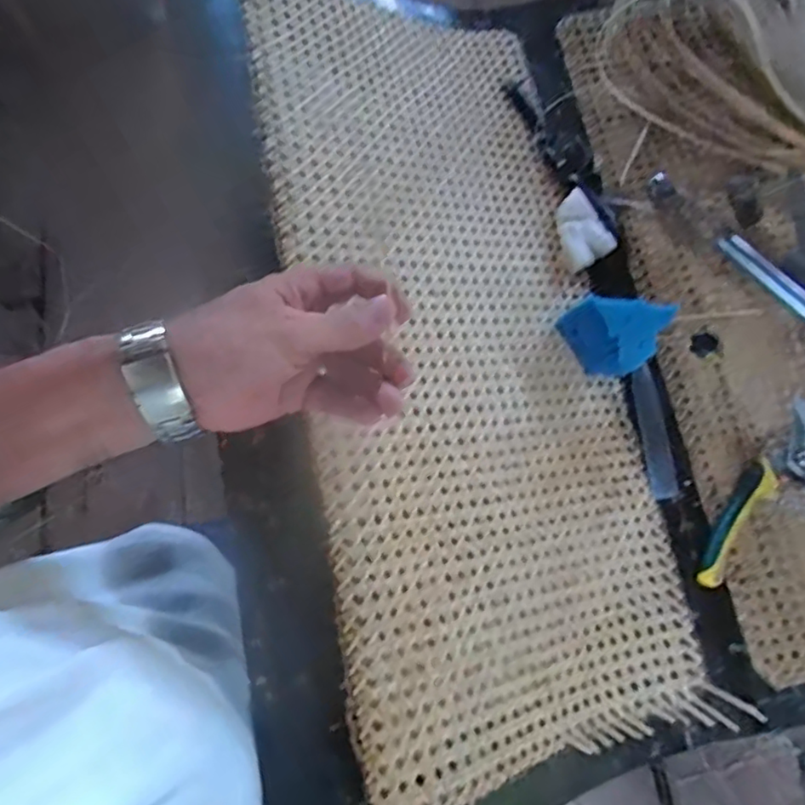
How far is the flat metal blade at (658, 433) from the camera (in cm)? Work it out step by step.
Edge pixels: (640, 367), (668, 500)
Physical size ≈ 12.4 cm
Size in the image = √((668 − 640)² + (500 − 367)²) = 136 px
Focal length ≈ 610 px
Distance = focal length × physical size ÷ size in the image = 610 × 12.4 ÷ 136 = 55.6 cm
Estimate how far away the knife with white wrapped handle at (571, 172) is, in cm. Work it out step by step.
Edge pixels: (519, 82), (588, 269)
Physical size ≈ 19.9 cm
Size in the image = √((588 − 519)² + (269 − 82)²) = 199 px
Distance = focal length × physical size ÷ size in the image = 610 × 19.9 ÷ 199 = 61.0 cm
